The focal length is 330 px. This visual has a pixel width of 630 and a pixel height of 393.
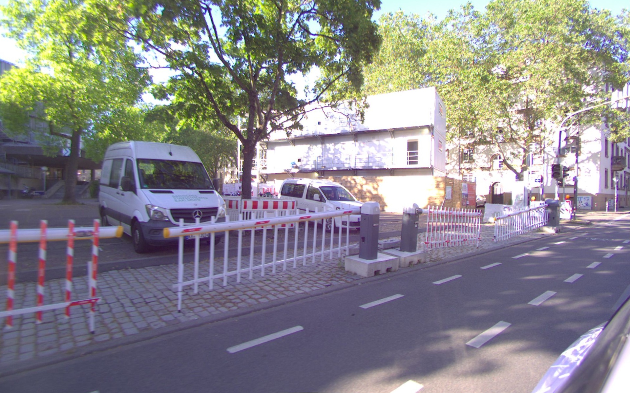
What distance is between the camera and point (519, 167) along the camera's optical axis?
124ft

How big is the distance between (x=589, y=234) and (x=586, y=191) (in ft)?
86.8

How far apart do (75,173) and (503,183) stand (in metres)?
42.5

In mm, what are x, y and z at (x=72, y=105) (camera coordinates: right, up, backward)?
(-11938, 4211, -16321)

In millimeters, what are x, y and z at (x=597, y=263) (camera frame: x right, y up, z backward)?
(6568, -1562, -7468)

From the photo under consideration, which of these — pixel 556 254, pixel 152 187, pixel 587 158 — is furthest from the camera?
pixel 587 158

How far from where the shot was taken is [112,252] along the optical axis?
7.09m

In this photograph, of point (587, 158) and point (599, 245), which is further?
point (587, 158)

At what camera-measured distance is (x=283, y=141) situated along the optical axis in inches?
1171

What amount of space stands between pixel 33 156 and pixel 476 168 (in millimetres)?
50868

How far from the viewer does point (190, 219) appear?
23.4 ft

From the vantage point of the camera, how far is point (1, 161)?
3355 centimetres

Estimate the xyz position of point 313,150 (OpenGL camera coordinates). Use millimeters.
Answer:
(258, 3488, -28177)

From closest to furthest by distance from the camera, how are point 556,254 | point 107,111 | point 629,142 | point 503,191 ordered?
point 556,254 < point 107,111 < point 503,191 < point 629,142

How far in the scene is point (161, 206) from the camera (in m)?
6.86

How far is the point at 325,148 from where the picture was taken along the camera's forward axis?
27.6 m

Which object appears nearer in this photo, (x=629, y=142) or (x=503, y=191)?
(x=503, y=191)

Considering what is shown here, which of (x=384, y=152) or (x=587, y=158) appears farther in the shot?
(x=587, y=158)

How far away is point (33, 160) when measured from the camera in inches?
1429

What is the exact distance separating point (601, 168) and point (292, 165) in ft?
101

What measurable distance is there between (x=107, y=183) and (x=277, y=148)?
2138 cm

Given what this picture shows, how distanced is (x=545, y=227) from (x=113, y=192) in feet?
56.8

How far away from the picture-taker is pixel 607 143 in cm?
3367
